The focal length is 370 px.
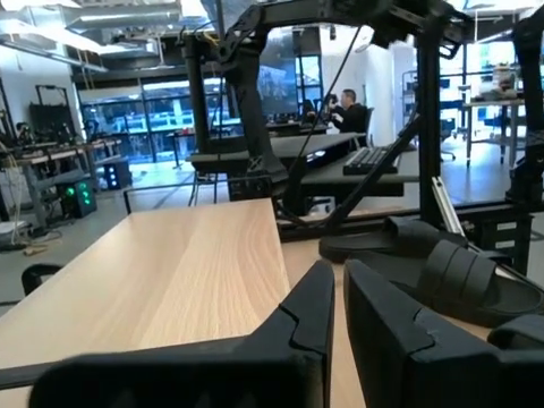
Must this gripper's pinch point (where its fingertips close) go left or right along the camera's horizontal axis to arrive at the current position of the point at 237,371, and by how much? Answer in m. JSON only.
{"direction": "left", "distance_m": 0.022}

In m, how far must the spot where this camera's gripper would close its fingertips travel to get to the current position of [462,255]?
0.42

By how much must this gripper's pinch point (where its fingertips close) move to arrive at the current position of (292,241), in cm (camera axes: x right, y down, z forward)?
(2.8, 6.2, 68.3)

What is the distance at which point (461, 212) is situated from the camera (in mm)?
781

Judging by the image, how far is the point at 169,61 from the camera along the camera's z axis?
538.7 cm

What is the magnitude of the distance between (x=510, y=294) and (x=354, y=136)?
3.943ft

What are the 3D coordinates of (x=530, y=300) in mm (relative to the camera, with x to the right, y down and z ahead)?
(315, 118, 418)

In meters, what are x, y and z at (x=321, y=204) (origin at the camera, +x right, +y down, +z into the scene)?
(0.153, 0.002, 1.118)

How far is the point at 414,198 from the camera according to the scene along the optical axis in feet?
3.22

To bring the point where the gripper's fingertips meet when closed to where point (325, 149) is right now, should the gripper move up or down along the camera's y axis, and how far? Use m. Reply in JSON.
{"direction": "up", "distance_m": 0.216}

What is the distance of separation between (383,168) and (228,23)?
69.9 centimetres

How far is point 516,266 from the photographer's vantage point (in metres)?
0.81

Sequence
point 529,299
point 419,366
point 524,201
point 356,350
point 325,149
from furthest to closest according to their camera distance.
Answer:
point 325,149 → point 524,201 → point 529,299 → point 356,350 → point 419,366

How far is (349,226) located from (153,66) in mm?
5347

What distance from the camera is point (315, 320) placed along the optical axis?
0.223 feet

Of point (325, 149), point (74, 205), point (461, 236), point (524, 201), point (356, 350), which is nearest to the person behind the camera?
point (356, 350)

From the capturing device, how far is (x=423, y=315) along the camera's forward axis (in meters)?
0.07

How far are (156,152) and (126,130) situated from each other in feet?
1.69

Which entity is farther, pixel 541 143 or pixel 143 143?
pixel 143 143

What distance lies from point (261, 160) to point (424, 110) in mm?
346

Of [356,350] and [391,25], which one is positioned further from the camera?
[391,25]

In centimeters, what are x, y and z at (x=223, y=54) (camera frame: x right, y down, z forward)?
(-9.2, -28.9, 72.1)

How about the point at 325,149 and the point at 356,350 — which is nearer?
the point at 356,350

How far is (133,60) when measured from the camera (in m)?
5.37

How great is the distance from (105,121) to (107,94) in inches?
14.97

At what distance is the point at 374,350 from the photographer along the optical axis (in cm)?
7.5

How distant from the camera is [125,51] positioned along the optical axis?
17.547ft
